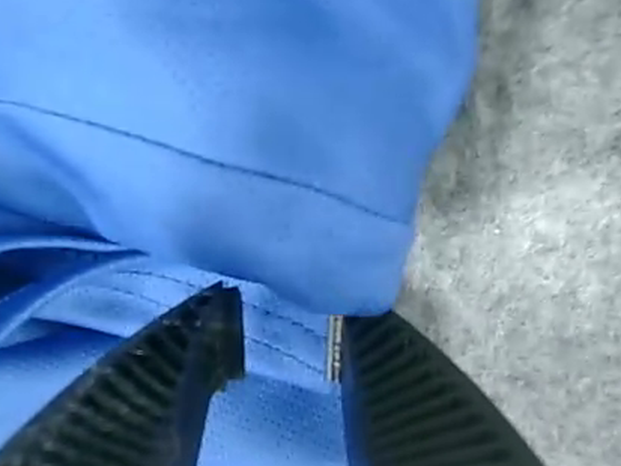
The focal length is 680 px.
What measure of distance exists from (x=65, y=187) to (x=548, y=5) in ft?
0.299

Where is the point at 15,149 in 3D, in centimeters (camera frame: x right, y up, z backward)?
(-5.1, 1.5, -11.8)

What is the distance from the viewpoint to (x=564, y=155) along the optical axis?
132 millimetres

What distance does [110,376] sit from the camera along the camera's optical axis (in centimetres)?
10.4

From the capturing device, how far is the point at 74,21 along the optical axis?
0.343ft

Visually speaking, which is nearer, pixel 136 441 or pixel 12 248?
pixel 136 441

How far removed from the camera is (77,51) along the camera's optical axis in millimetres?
107

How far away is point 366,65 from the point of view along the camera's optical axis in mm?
107

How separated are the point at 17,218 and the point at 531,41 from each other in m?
0.100

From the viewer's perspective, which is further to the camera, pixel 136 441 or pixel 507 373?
pixel 507 373

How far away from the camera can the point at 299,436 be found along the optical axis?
5.77 inches

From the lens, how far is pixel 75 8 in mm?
104

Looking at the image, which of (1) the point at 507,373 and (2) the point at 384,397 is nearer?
(2) the point at 384,397

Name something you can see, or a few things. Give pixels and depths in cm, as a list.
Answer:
- blue shirt (121, 51): 10.5 cm

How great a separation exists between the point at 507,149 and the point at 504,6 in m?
0.027

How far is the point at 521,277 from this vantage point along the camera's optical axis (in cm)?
14.5

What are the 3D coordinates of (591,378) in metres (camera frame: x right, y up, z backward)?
(0.063, -0.032, -0.156)
